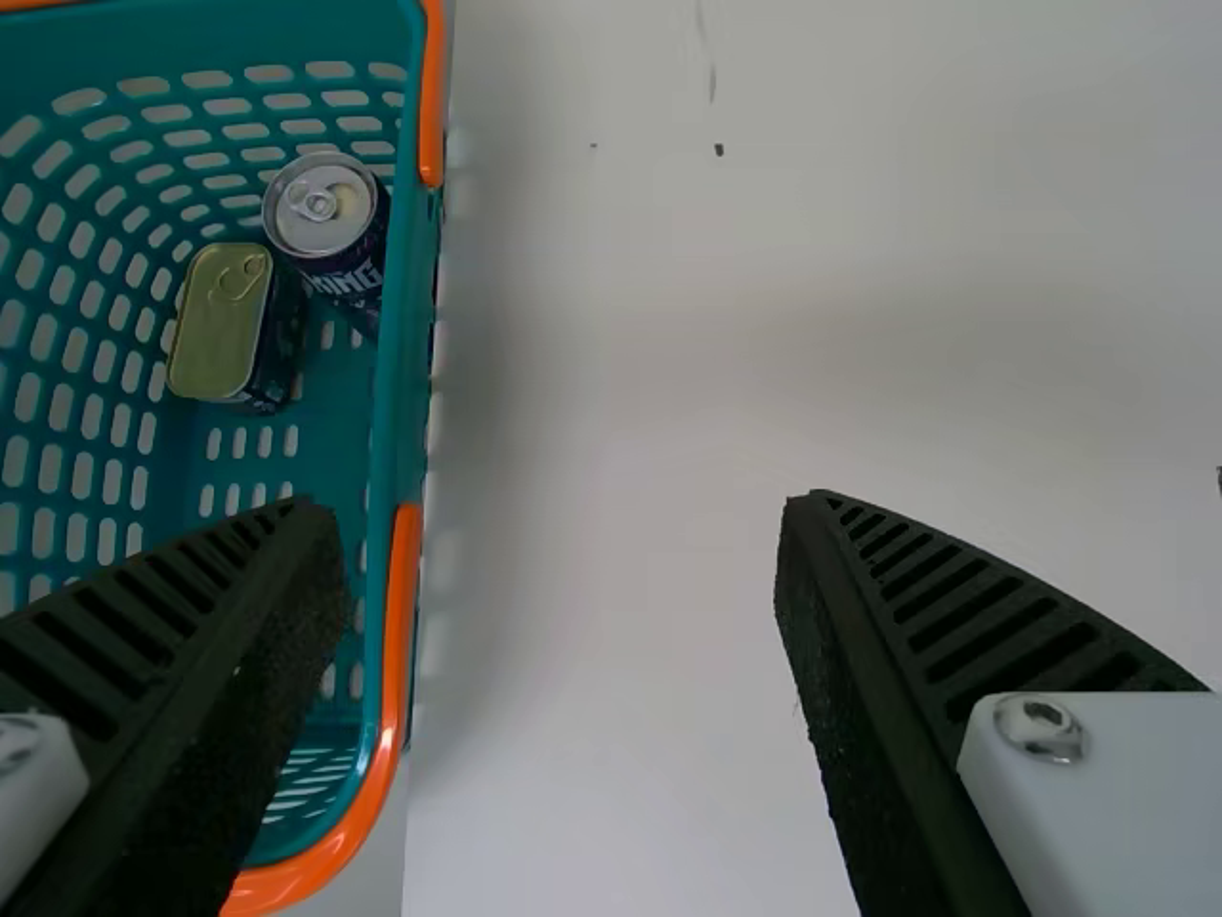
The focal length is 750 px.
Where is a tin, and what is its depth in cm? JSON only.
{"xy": [220, 321], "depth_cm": 44.6}
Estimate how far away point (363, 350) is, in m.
0.49
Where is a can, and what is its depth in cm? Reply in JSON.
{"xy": [325, 207], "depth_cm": 33.6}
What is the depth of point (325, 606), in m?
0.11
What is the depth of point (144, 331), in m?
0.45
